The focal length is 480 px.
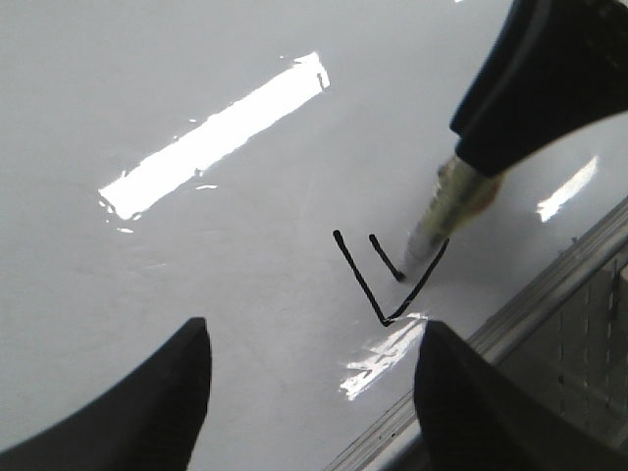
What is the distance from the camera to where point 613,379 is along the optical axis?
0.54 m

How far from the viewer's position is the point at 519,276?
11.17 inches

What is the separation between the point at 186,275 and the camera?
253mm

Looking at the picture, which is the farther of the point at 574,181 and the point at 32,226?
the point at 574,181

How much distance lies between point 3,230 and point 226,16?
17.6 cm

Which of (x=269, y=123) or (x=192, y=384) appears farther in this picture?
(x=269, y=123)

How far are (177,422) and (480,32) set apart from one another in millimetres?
329

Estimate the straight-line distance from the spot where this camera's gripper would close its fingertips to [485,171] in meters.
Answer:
0.13

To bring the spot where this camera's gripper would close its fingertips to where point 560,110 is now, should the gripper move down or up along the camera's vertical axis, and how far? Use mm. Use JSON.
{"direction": "up", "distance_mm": 71}

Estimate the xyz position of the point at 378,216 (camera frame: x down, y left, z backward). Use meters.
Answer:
(0.000, -0.037, -0.281)

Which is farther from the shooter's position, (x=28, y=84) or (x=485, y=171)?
(x=28, y=84)

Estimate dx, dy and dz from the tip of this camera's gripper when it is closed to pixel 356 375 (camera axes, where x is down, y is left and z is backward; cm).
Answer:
(5.0, -2.2, -13.5)

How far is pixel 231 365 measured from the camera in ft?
0.80

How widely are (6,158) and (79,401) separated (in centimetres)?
13.1

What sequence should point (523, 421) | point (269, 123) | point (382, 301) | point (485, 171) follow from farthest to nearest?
point (269, 123)
point (382, 301)
point (485, 171)
point (523, 421)

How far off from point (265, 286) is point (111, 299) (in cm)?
7.7

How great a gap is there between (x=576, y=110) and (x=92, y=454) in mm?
181

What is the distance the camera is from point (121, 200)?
25.9 cm

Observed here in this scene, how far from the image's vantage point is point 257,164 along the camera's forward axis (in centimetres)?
27.8

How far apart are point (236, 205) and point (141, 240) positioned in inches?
2.08

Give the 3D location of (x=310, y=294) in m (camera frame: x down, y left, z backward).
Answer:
(0.042, 0.002, -0.260)

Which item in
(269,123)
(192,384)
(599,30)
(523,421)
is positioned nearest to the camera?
(523,421)

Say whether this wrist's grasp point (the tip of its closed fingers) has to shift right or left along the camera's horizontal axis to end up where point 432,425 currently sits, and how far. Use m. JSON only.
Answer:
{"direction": "right", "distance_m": 0.024}

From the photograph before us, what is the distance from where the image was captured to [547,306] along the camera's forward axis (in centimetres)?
27.6

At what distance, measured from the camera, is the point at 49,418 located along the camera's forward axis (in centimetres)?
22.4

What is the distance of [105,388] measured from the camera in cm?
23.1

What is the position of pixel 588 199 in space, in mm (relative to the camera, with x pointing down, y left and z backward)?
(-10, -172, -307)
